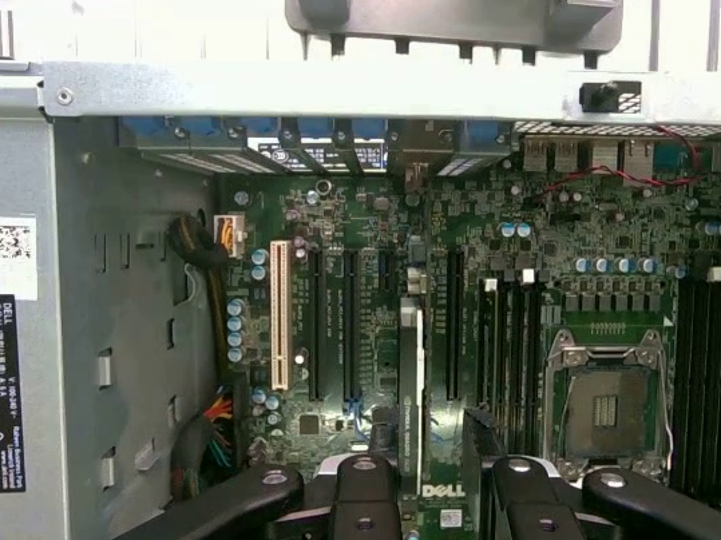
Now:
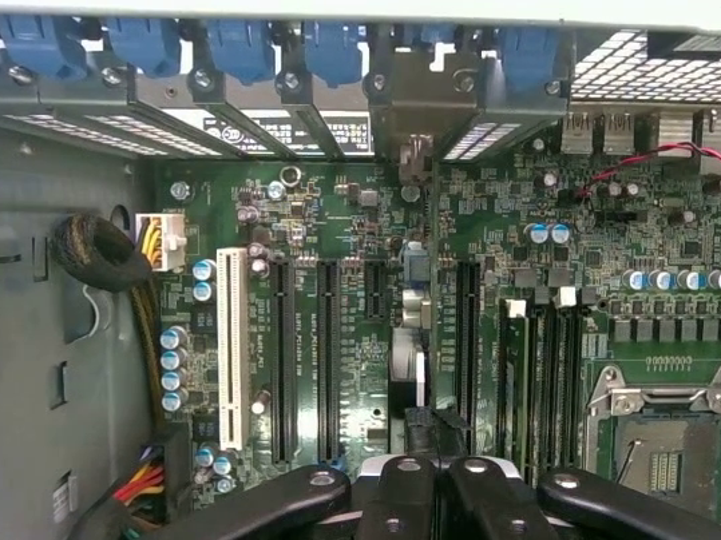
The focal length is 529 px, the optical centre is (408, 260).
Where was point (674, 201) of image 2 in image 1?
[611, 205]
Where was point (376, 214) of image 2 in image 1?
[387, 215]
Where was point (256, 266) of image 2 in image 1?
[298, 254]
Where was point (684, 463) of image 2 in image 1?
[619, 404]
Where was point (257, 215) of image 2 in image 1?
[298, 216]
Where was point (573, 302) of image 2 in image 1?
[532, 280]
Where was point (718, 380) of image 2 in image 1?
[646, 341]
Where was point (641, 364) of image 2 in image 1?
[586, 328]
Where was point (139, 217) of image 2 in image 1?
[216, 217]
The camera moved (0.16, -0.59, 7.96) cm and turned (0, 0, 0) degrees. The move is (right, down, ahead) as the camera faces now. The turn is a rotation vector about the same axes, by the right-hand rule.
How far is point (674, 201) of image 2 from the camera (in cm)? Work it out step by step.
In image 1: (611, 205)
Lens distortion: small
Without the rotation = (611, 205) rotated by (0, 0, 0) degrees = (611, 205)
Shift in x = 611 - 674 = -63 px
Pixels from centre = 611 - 408 = 203 px
Depth = (focal length · move right - pixels from centre · move ahead) / shift = (529 · 0.16 - 203 · 7.96) / (-63) = (84.64 - 1615.88) / (-63) = -1531.24 / (-63) = 24.3 cm
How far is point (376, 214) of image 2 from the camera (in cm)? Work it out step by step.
In image 1: (387, 215)
Lens distortion: small
Without the rotation = (387, 215) rotated by (0, 0, 0) degrees = (387, 215)
Shift in x = 387 - 376 = 11 px
Pixels from centre = 387 - 408 = -21 px
Depth = (focal length · move right - pixels from centre · move ahead) / shift = (529 · 0.16 - (-21) · 7.96) / 11 = (84.64 - (-167.16)) / 11 = 251.8 / 11 = 22.9 cm
